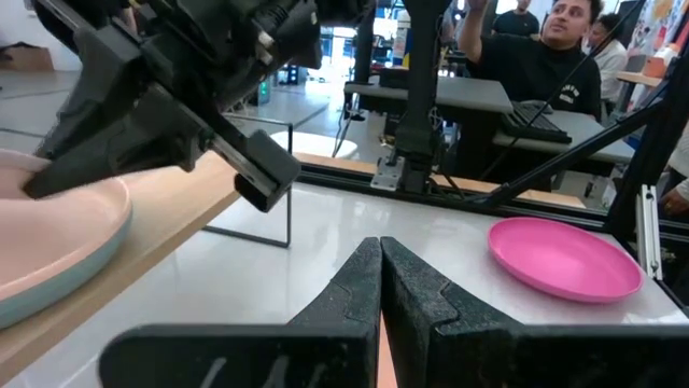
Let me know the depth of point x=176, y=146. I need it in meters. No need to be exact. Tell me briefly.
Its depth is about 0.20m.
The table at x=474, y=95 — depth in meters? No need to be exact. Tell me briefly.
The camera is 0.96m from the table at x=474, y=95.
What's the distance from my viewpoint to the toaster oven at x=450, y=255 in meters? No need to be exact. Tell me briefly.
I can't spot any toaster oven.
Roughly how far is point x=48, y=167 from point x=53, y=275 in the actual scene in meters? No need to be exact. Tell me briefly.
Around 0.06m, point to point.
